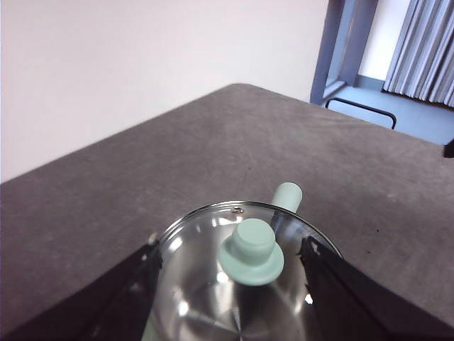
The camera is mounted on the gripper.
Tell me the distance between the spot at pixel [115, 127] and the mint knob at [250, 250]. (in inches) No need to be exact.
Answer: 22 inches.
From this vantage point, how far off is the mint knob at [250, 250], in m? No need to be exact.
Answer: 0.22 meters.
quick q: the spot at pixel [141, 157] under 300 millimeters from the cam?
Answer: Nope.
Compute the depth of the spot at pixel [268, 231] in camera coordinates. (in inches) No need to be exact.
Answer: 9 inches.
